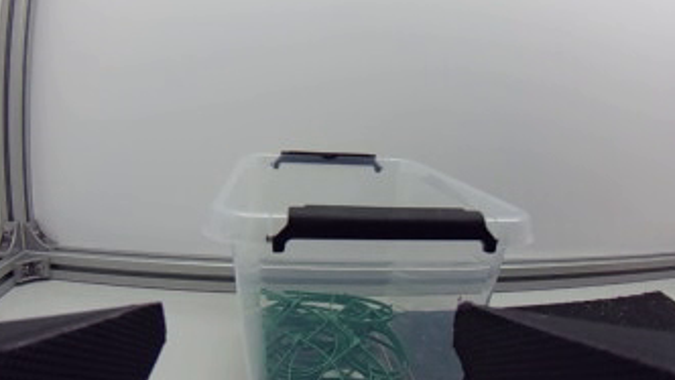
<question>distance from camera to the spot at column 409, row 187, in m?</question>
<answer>About 0.470 m.</answer>
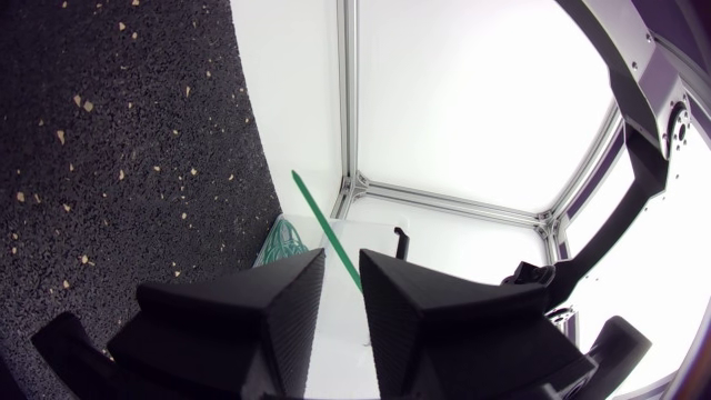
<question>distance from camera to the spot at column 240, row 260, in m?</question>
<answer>About 0.266 m.</answer>
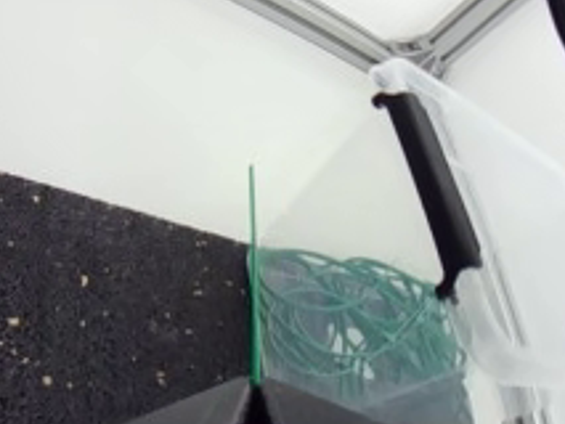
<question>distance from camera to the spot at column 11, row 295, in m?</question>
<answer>About 0.299 m.</answer>
